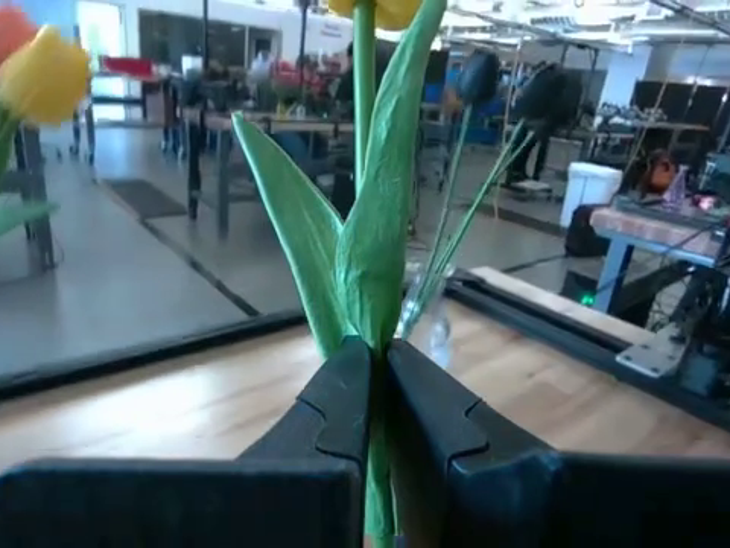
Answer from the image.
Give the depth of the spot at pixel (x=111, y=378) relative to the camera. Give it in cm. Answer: 48.6 centimetres
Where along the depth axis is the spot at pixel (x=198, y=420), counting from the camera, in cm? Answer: 44.4 centimetres
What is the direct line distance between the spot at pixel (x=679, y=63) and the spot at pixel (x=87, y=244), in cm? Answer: 514.0 centimetres
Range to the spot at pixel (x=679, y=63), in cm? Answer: 453.3 centimetres
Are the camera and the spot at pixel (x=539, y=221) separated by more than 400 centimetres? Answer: yes
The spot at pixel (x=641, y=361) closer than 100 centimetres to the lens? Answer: yes
